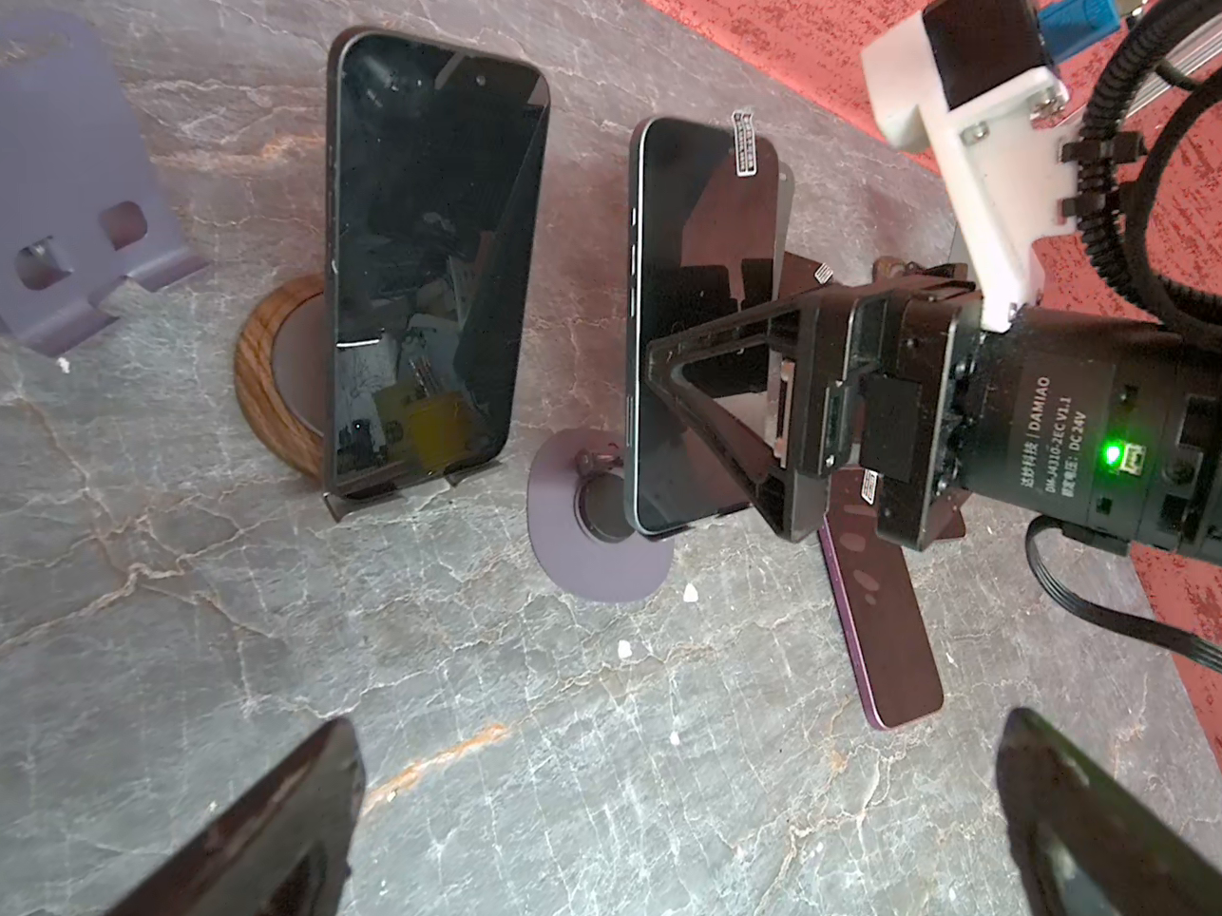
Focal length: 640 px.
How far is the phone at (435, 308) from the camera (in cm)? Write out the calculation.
Actual size ~ 14.4 cm
Edges: (433, 478), (439, 44)
Apparent size = sqrt((439 - 433)**2 + (478 - 44)**2) = 434 px
Depth = focal length * actual size / apparent size = 640 * 14.4 / 434 = 21.2 cm
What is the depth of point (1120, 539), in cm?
17.9
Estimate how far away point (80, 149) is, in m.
0.198
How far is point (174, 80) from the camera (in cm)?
28.2
